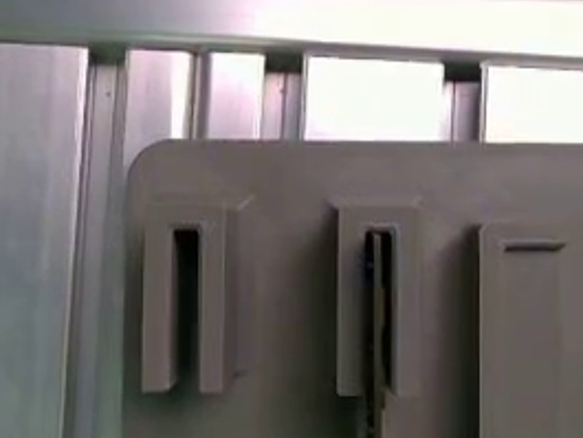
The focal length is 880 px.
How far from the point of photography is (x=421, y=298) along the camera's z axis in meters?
0.182

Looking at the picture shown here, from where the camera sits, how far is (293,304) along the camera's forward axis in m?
0.184

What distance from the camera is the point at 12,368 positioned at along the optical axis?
190 mm

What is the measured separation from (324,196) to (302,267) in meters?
0.016

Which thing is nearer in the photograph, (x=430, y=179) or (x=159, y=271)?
(x=159, y=271)

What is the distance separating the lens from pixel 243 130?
0.190 metres

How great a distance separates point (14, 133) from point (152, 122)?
30 mm

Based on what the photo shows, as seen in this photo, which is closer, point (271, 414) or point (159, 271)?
point (159, 271)

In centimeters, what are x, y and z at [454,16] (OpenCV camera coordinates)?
(3.6, -4.5, 19.1)

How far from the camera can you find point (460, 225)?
0.602ft

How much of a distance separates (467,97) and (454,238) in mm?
33

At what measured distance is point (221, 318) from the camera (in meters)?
0.163

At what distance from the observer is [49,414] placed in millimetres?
190

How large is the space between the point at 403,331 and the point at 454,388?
0.089ft

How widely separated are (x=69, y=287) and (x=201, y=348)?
43 mm

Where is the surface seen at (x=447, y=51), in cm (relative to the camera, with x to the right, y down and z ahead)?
(3.4, -3.7, 19.1)

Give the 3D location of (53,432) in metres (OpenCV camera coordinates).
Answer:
(-0.051, 0.046, 0.190)

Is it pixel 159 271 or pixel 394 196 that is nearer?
pixel 159 271

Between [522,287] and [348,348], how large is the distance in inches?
1.48

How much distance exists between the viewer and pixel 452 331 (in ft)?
0.600

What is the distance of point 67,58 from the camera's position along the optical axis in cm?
19.1
